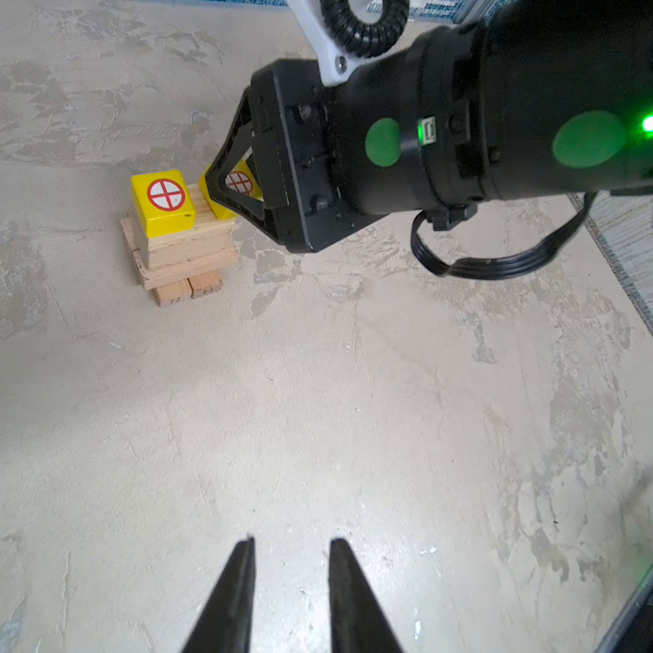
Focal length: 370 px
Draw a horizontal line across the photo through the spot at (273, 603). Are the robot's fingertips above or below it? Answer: Above
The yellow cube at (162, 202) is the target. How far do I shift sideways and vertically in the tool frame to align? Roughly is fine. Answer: 73 mm to the left / 47 mm up
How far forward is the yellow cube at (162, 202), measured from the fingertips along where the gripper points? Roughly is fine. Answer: About 156 mm
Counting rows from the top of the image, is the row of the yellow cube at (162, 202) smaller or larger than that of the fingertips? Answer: Smaller
